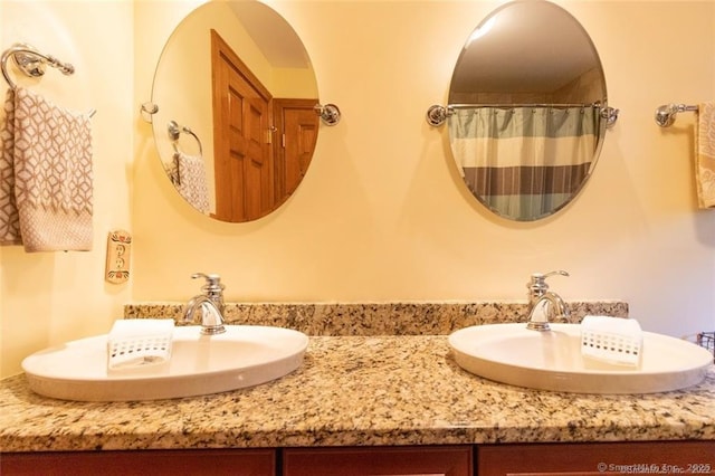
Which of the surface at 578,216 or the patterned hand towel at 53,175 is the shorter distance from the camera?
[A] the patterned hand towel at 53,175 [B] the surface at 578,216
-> [A] the patterned hand towel at 53,175
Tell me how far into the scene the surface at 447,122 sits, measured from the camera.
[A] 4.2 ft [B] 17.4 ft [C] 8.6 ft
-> [A] 4.2 ft
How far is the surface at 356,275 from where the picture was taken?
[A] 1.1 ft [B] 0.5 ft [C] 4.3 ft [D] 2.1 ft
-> [C] 4.3 ft
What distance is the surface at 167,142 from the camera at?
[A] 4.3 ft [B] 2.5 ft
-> [A] 4.3 ft
